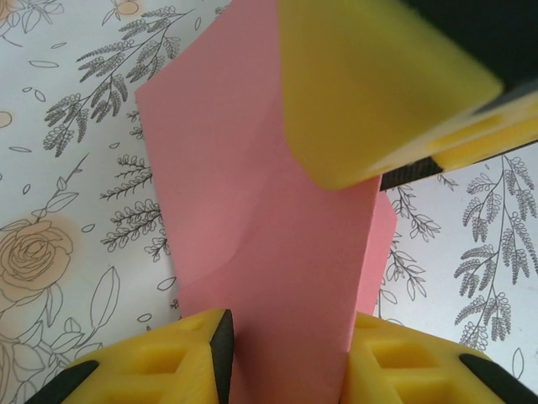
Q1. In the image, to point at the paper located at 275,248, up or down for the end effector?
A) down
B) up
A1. B

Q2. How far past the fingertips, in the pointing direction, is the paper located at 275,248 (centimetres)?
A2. 1.3 centimetres.

